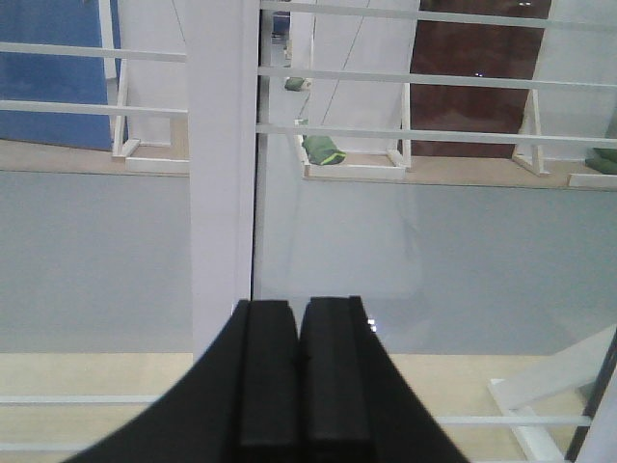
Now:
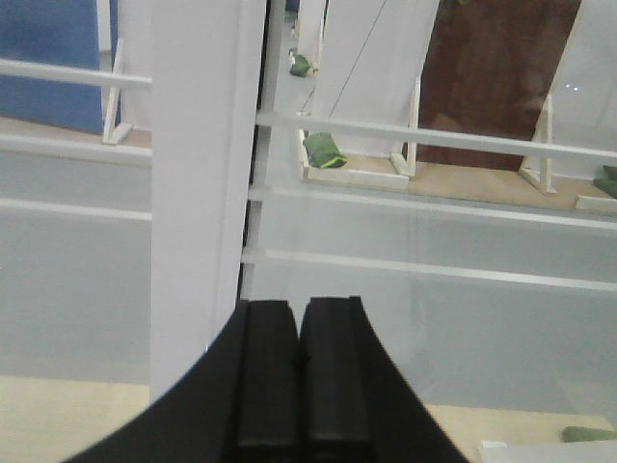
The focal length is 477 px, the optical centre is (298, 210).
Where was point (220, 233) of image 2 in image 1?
[236, 106]
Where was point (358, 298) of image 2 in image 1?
on the gripper
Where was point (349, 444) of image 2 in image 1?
on the gripper
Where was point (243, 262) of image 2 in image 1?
[257, 134]
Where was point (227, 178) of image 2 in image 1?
[239, 53]
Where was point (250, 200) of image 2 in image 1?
[259, 76]
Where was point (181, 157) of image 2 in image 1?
[202, 36]
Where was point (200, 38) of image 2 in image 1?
out of view
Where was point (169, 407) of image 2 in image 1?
on the gripper
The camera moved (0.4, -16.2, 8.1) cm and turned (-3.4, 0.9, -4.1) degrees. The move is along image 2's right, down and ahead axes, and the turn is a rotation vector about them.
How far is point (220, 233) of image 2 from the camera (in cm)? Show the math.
Match in image 1: (236, 106)
Lens distortion: small
Without the rotation = (236, 106) rotated by (3.4, -0.9, 4.1) degrees = (236, 71)
Shift in y = 71 - 233 = -162 px
Pixels from centre = 71 - 210 = -139 px
Depth = (focal length × move down - pixels from centre × move ahead) / shift = (477 × (-16.2) - (-139) × 8.1) / (-162) = (-7727.4 - (-1125.9)) / (-162) = -6601.5 / (-162) = 40.8 cm
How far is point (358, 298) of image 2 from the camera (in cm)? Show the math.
Match in image 1: it moves with the camera, so can't triangulate
Depth ≈ 11.7 cm
